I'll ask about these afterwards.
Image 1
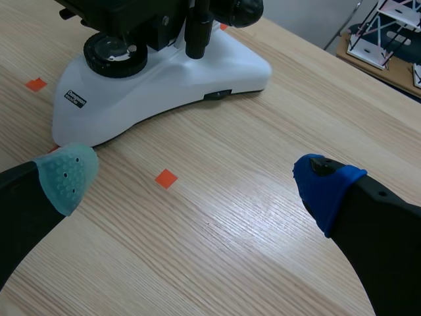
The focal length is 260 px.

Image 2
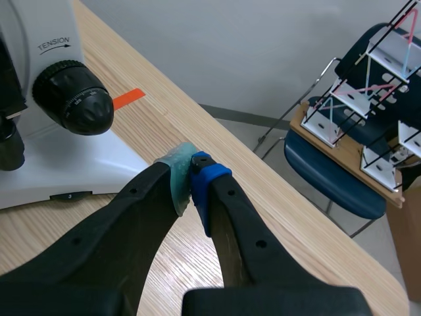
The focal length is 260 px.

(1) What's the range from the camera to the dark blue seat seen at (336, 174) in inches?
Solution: Approx. 37.5 inches
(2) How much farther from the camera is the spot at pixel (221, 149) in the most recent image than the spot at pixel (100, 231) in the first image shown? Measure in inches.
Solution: 6.6 inches
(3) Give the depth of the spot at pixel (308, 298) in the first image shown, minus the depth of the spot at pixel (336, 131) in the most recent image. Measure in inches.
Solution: -30.5 inches
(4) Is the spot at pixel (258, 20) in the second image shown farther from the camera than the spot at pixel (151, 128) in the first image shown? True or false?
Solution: True
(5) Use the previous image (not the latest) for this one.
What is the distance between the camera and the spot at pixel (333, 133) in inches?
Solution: Approx. 15.4 inches
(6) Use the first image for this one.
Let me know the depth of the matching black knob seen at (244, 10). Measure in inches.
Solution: Approx. 11.0 inches
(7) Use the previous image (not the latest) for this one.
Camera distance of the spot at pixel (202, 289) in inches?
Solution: Approx. 10.0 inches
